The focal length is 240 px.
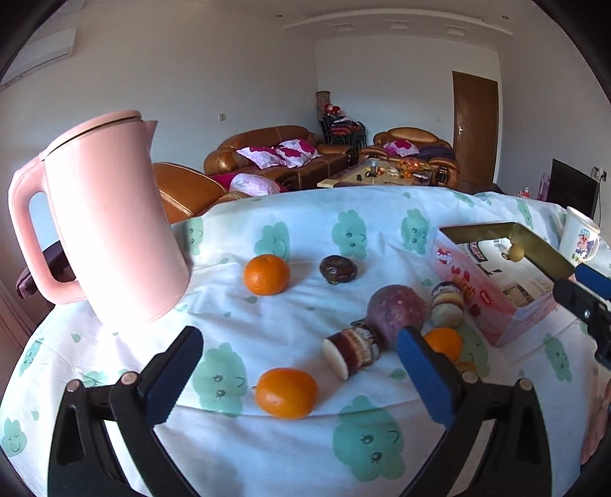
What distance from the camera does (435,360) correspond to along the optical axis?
7.1cm

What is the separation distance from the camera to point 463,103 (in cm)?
260.3

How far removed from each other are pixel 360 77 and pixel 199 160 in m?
3.382

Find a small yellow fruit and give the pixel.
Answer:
[516,253]

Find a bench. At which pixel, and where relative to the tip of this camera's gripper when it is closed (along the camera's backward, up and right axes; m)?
(290, 451), offset (0.019, -0.085, -0.005)

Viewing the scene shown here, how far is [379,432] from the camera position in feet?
0.382

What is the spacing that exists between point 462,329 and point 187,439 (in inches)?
9.70

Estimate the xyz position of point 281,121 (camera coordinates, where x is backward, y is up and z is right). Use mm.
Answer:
(-3159, 2170, -264)

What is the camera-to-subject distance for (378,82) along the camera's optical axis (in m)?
3.148

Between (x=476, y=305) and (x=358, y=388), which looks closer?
(x=358, y=388)

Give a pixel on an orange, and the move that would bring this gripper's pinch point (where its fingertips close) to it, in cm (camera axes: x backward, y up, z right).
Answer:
(266,274), offset (-9.7, 2.2, -3.1)

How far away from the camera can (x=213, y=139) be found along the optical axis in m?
2.312

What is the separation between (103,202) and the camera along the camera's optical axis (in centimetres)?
14.5

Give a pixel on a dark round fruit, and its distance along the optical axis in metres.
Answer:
[338,270], 0.234 metres

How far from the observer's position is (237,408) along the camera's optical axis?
0.139m

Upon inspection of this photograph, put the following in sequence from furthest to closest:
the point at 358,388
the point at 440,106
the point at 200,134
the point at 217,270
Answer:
the point at 440,106 → the point at 200,134 → the point at 217,270 → the point at 358,388

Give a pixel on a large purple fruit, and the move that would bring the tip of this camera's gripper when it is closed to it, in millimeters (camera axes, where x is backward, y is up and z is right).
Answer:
[397, 314], offset (-23, -3, 71)

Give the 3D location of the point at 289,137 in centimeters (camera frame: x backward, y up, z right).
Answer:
(-297.8, 175.7, -13.2)

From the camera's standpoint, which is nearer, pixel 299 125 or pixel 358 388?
pixel 358 388

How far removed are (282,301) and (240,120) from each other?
9.935 feet

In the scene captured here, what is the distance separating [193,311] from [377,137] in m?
4.191

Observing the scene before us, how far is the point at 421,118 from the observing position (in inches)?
124.60

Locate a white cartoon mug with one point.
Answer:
[581, 241]
